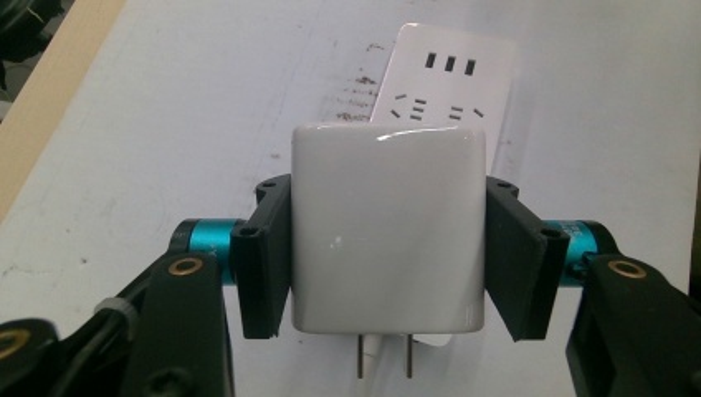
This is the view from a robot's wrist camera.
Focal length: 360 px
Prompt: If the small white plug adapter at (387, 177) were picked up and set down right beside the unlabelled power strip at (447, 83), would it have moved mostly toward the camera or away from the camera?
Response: away from the camera

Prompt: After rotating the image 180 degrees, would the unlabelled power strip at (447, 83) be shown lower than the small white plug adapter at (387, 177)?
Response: yes

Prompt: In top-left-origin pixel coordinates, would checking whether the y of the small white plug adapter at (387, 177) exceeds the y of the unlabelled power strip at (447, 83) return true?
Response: yes

